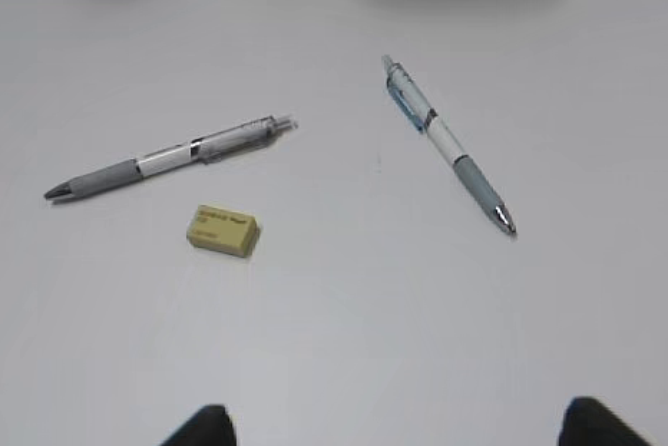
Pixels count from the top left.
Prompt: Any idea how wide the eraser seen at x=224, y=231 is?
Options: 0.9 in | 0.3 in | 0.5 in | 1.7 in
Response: 0.9 in

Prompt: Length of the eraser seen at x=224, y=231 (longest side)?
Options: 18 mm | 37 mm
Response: 37 mm

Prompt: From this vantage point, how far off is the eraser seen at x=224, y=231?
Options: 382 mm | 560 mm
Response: 382 mm

